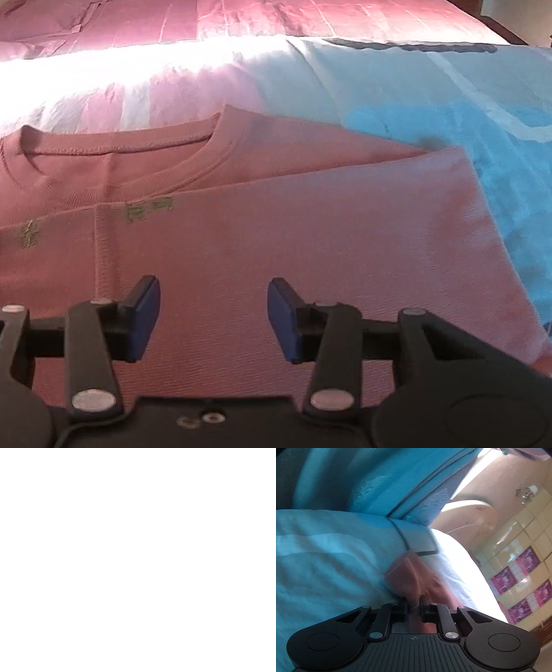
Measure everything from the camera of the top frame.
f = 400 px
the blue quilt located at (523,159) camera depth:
11.5 in
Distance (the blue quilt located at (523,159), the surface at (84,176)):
13.7 in
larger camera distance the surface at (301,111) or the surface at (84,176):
the surface at (301,111)
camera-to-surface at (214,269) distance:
8.5 in
